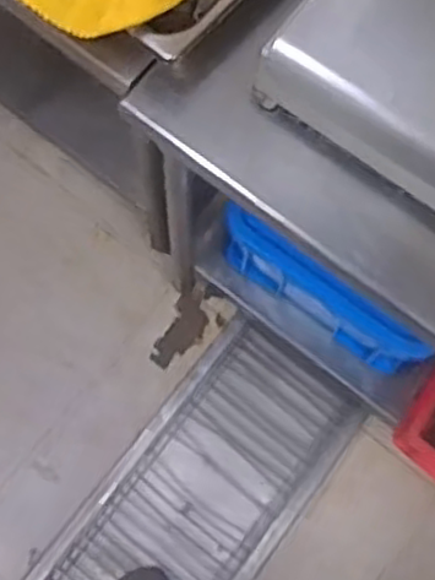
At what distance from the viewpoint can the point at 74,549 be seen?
5.404ft

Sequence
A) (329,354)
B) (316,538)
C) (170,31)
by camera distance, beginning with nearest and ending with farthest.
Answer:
(170,31), (329,354), (316,538)

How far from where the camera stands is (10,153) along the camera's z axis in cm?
180.0

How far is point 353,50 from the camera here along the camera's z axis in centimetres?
51.2

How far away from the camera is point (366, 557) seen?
5.332 feet

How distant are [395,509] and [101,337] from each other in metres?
0.643

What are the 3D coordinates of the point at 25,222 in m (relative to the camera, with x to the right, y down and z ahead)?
(-0.406, -0.143, 1.768)

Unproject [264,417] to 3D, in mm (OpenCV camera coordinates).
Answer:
(90, 243, 1694)

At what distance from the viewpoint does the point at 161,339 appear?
1722 millimetres

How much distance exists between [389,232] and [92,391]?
96.3 cm

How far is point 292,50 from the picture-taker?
49.6 cm

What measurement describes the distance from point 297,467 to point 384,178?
932mm

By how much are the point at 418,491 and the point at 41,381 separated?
0.745 meters

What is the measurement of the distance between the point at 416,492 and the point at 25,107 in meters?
1.081

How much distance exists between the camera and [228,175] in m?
0.903

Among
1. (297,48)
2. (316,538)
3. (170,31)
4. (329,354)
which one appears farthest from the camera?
(316,538)

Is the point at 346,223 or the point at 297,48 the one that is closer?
the point at 297,48

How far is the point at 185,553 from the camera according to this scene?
1.642 meters

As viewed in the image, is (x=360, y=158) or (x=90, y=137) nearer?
(x=360, y=158)

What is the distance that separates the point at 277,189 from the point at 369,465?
2.859ft

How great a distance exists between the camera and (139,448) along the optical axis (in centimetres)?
168.4

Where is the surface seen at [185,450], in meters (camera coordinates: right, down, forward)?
(-0.062, 0.306, 1.693)

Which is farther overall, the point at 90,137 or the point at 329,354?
the point at 90,137
